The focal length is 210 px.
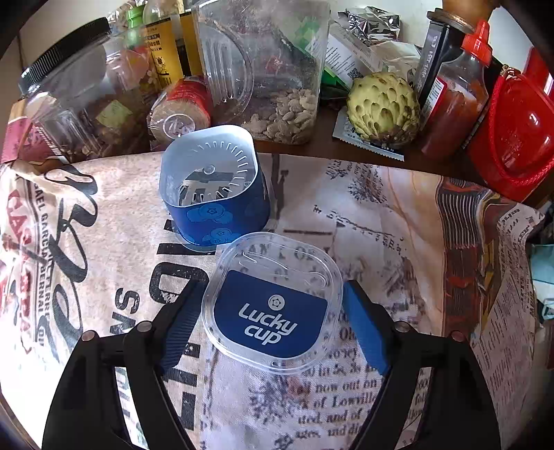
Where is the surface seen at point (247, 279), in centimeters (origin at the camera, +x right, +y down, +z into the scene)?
(-1.3, 2.7, 11.4)

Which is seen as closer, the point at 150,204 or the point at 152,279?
the point at 152,279

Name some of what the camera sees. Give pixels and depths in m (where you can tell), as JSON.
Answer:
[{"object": "empty blue plastic cup", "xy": [215, 189]}, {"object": "custard apple", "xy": [383, 104], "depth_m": 0.142}, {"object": "red sauce bottle", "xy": [457, 93]}, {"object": "red container", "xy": [516, 132]}, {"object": "printed tablecloth", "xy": [398, 242], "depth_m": 0.123}]

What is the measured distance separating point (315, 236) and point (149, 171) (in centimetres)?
13.4

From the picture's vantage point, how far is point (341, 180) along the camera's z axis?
0.476ft

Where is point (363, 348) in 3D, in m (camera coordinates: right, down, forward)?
(0.043, 0.055, 0.080)

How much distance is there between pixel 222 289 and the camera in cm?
11.2

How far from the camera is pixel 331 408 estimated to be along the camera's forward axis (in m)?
0.08

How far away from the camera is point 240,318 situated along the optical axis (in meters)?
0.10

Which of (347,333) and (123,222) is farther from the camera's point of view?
(123,222)

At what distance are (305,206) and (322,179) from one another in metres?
0.03

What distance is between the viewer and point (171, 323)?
7.5 centimetres

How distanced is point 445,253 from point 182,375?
19.3 centimetres

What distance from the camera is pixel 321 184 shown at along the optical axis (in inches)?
5.63

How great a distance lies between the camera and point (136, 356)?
0.06 meters

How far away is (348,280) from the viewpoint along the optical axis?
10.9 centimetres
